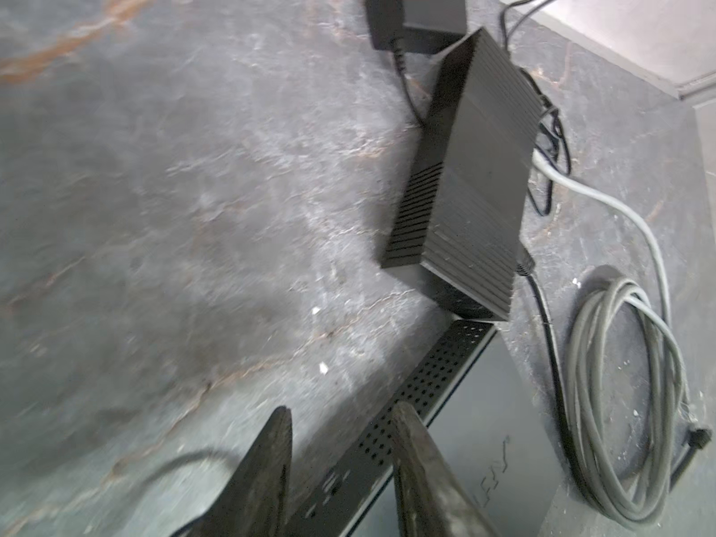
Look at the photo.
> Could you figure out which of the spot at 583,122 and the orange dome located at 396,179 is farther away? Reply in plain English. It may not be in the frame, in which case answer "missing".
missing
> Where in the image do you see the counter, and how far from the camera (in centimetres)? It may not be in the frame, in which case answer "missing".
147,209, 10.3 centimeters
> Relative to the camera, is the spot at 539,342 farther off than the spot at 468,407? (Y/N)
Y
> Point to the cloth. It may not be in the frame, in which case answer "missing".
missing
